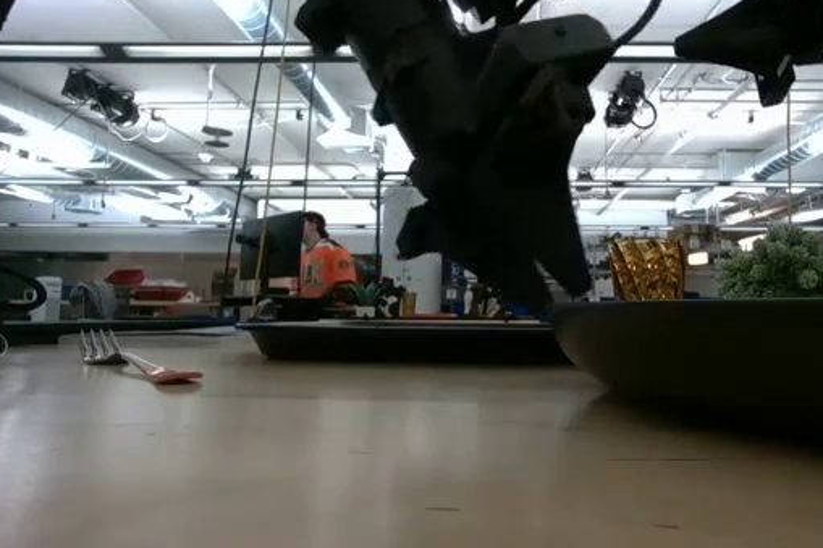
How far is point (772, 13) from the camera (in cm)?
38.1
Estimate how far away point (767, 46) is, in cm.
37.9
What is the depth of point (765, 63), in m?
0.402
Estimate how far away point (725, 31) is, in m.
0.392
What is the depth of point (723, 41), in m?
0.392
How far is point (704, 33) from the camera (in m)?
0.400
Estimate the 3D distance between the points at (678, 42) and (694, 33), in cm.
1.3
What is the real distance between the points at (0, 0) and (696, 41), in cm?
50.8
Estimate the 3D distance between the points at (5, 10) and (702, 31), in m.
0.513
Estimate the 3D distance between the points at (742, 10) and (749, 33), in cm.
2.0
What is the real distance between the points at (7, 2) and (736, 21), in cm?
53.1
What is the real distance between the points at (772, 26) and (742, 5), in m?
0.028
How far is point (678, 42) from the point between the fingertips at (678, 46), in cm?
0.5
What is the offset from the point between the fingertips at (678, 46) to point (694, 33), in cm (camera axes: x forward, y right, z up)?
-1.1, 0.8, 0.6
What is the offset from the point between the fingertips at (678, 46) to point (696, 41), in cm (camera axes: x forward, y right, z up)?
-1.2, 0.9, -0.1
